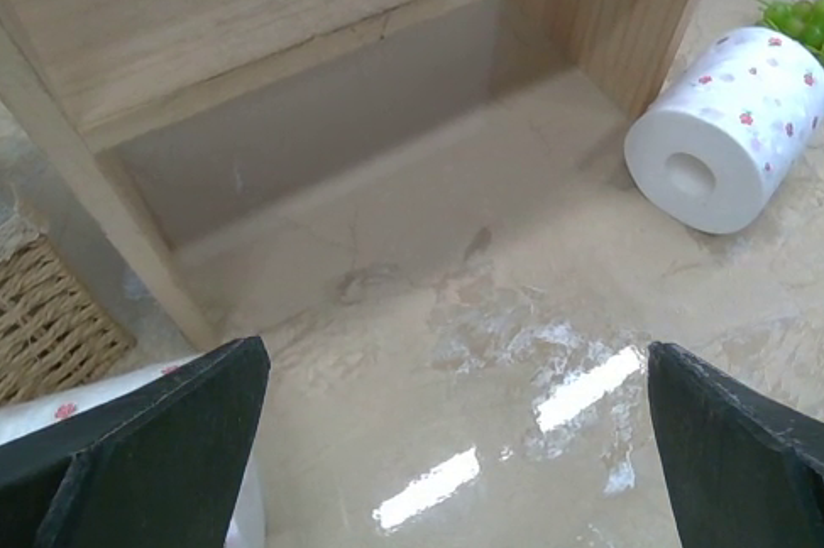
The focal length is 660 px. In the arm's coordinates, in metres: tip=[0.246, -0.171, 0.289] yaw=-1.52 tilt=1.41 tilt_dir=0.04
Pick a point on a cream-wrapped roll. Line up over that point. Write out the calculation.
Cream-wrapped roll: pixel (723, 136)
Going straight down, the gripper lands at: (440, 546)
Offset right in the picture ≈ 0.175 m
Offset up in the picture ≈ 0.233 m
Picture right, in the arm's axes = (cos(yaw), sin(yaw)) = (cos(-1.52), sin(-1.52)) = (0.051, -0.999)
Picture up, in the arm's axes = (-sin(yaw), cos(yaw)) = (0.999, 0.051)
Move = offset right × picture right + offset up × picture up = 0.175 × (0.051, -0.999) + 0.233 × (0.999, 0.051) = (0.242, -0.163) m
Goal = tip + move = (0.246, -0.171) + (0.242, -0.163) = (0.488, -0.334) m
Distance to move = √(0.242² + (-0.163)²) = 0.292 m
Lined up already (within 0.02 m)? 0.292 ≥ 0.02, so no
